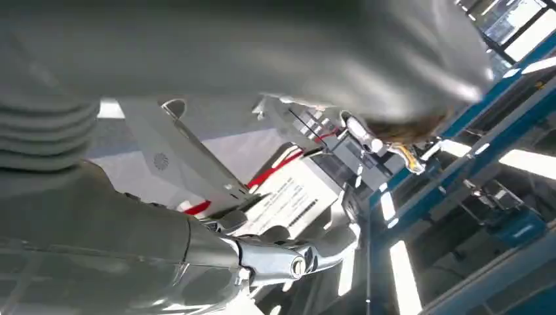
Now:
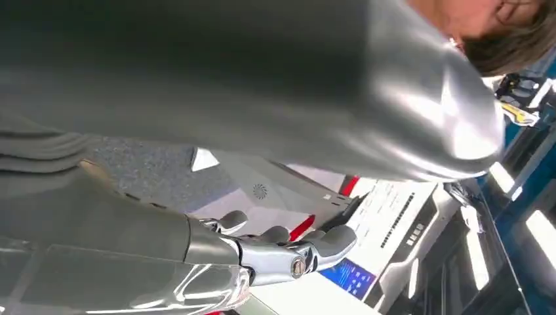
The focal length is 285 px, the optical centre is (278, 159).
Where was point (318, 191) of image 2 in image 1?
[223, 179]
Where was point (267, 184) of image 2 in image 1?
[170, 156]
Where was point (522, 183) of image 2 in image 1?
[399, 216]
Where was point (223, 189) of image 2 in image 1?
[125, 146]
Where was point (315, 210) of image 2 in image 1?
[212, 197]
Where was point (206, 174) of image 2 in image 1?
[107, 125]
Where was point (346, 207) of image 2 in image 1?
[243, 202]
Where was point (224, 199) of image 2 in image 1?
[123, 157]
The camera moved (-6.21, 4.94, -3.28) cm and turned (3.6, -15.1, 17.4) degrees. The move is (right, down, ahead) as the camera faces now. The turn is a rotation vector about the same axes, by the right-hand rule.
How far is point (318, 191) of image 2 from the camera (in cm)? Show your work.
Match in image 1: (223, 179)
Lens distortion: small
With the camera's turn undone = (223, 179) rotated by (-3.6, 15.1, -17.4) degrees = (309, 201)
Parallax in y = 201 - 191 = 10 px
Pixels from centre = 201 - 159 = 42 px
Depth = (focal length * move down - pixels from centre * move ahead) / parallax = (285 * 4.94 - 42 * (-3.28)) / 10 = (1407.9 - (-137.76)) / 10 = 1545.66 / 10 = 154.6 cm
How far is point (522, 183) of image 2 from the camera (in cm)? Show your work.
Match in image 1: (399, 216)
Lens distortion: small
With the camera's turn undone = (399, 216) rotated by (-3.6, 15.1, -17.4) degrees = (521, 187)
Parallax in y = 187 - 183 = 4 px, too small to triangulate
Depth by eye: about 343.1 cm
